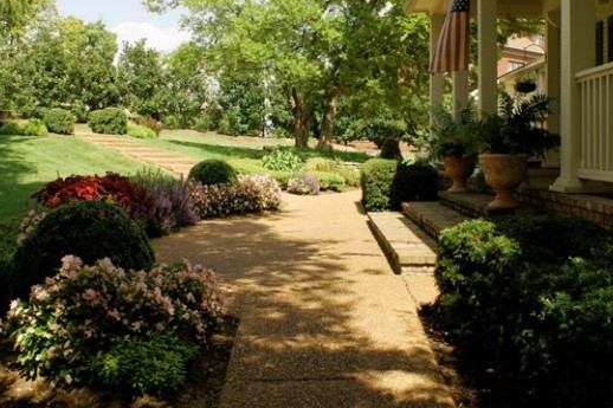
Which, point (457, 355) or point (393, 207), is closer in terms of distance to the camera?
point (457, 355)

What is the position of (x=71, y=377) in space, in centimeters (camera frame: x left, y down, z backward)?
(131, 97, -336)

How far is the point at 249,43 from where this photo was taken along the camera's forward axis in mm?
21018

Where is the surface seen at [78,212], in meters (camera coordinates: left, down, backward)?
(1.62, 0.06, -4.26)

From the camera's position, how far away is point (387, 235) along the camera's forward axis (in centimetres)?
704

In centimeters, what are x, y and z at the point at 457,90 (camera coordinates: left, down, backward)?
(-251, -189, -971)

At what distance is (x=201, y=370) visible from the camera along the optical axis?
3.67 meters

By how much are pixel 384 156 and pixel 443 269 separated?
16776mm

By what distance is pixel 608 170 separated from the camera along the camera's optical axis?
14.8ft

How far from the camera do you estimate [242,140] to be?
105 ft

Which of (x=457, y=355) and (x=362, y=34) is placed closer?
(x=457, y=355)

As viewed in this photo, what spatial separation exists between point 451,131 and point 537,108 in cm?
206

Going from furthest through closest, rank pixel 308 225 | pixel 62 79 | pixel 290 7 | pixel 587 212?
pixel 62 79, pixel 290 7, pixel 308 225, pixel 587 212

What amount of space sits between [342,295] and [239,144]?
81.9 ft

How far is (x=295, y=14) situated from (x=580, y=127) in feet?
55.5

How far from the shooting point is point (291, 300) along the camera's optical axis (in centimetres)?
507

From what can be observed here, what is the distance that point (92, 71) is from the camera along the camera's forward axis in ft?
104

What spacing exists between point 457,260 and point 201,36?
22267 mm

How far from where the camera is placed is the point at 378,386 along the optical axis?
10.7 feet

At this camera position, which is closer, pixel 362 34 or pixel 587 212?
pixel 587 212

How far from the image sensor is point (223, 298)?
441cm

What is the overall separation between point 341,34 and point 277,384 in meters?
18.6

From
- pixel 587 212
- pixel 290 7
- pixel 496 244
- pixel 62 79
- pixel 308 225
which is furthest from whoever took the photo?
pixel 62 79
